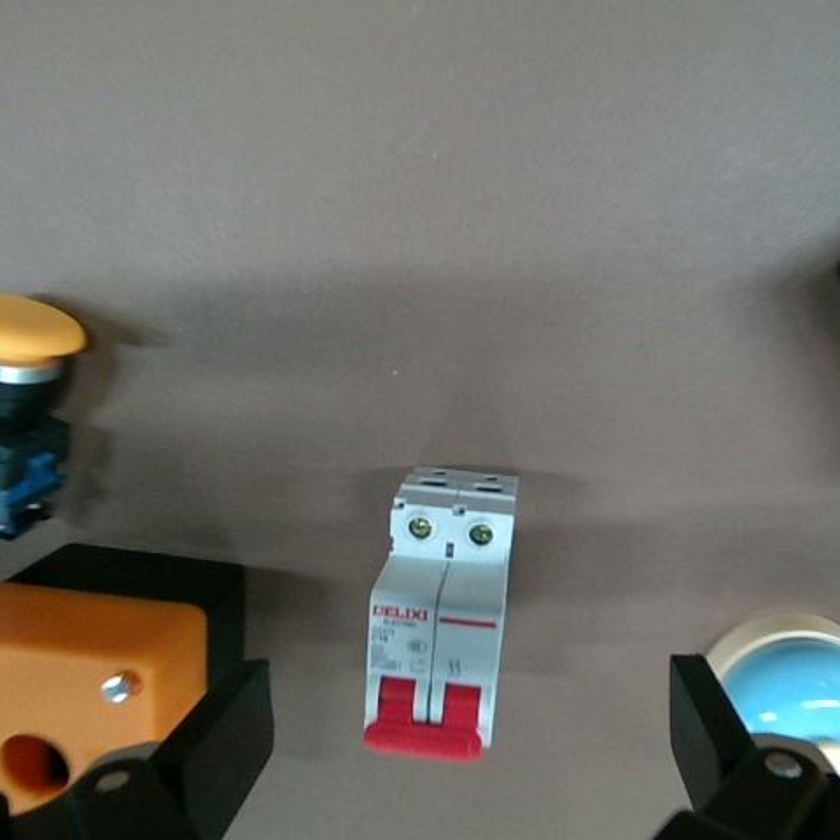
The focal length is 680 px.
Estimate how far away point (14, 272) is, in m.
0.226
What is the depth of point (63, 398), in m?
0.233
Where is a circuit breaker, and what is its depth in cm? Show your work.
Position in the image: (443, 611)
Edge pixels: (369, 605), (505, 619)
Span in pixels = √((505 - 369)² + (619 - 605)²) = 137 px
Real span ≈ 3.6 cm
Depth = focal length · real span / span in pixels = 680 · 3.6 / 137 = 17.9 cm
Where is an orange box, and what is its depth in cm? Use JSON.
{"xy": [76, 674], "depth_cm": 18.7}
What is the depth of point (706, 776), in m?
0.120
